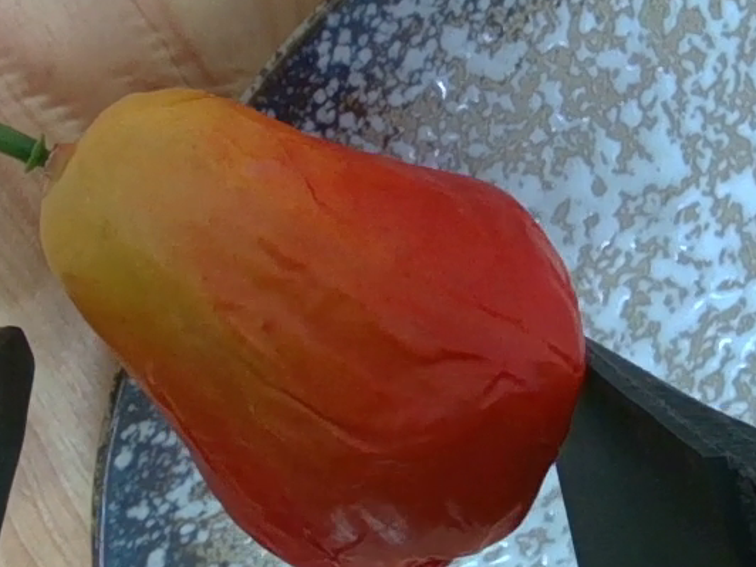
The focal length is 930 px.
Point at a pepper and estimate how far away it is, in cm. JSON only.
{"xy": [319, 286], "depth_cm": 11.3}
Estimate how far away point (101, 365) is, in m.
0.174
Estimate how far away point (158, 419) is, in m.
0.160
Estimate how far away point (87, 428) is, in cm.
17.8
